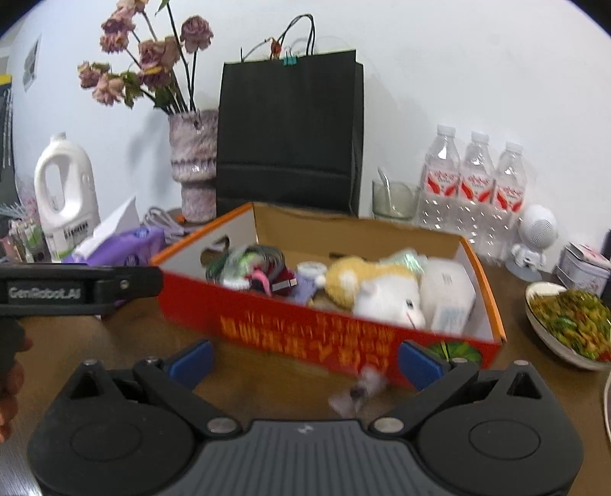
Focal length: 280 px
What's the z-distance of the white packet near column 447, row 294 from the camera?

22 centimeters

Of the red cardboard box near column 306, row 332 and the surface at column 164, row 118, which is a longer way from the camera?

The surface at column 164, row 118

Let me check the distance from the red cardboard box near column 306, row 332 to the white packet near column 447, row 294.

12 centimeters

